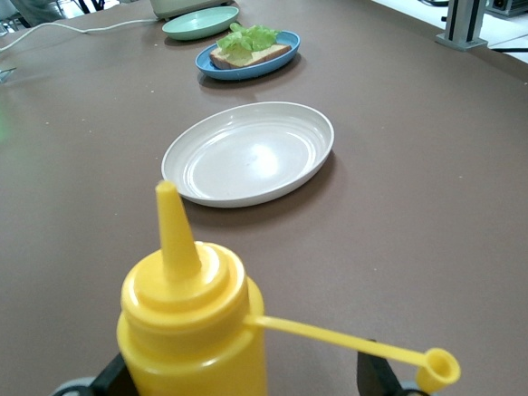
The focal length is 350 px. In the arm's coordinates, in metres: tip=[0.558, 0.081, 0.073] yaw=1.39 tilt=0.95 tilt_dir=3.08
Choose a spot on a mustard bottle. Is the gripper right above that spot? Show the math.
Mustard bottle: pixel (198, 363)
Spot straight below the gripper: (258, 346)
Offset right in the picture ≈ -0.009 m
Offset up in the picture ≈ -0.028 m
Picture right, in the arm's axes = (cos(yaw), sin(yaw)) = (cos(1.39), sin(1.39)) = (0.180, 0.984)
Picture up, in the arm's axes = (-sin(yaw), cos(yaw)) = (-0.984, 0.180)
Move = offset right × picture right + offset up × picture up = -0.009 × (0.180, 0.984) + (-0.028) × (-0.984, 0.180) = (0.026, -0.014) m
New position = tip + move = (0.558, 0.081) + (0.026, -0.014) = (0.584, 0.067) m
Distance to move = √(0.026² + (-0.014)²) = 0.030 m
Lined up (within 0.02 m)? 0.030 ≥ 0.02, so no
